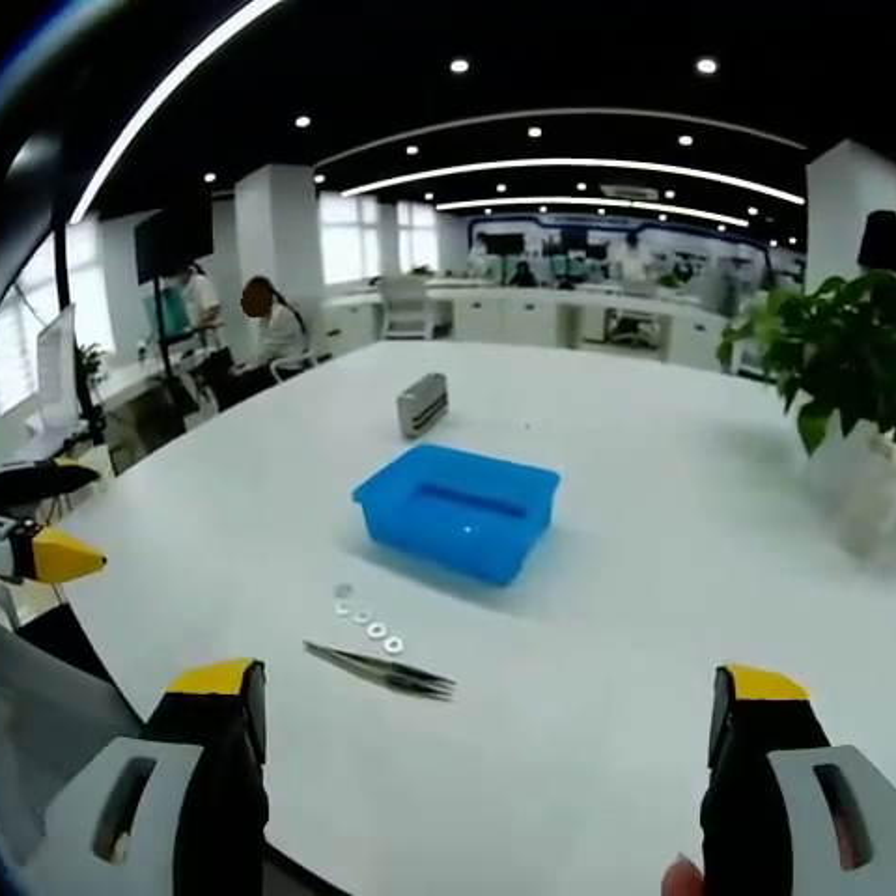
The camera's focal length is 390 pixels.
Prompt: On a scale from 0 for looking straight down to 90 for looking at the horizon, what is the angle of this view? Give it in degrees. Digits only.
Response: 63

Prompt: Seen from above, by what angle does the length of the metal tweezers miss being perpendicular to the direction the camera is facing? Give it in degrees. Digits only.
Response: 20

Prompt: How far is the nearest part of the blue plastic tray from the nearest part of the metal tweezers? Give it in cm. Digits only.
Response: 9.4

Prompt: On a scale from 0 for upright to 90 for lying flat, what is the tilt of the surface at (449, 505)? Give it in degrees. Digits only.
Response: 88

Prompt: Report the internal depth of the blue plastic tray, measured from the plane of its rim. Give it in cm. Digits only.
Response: 4.8

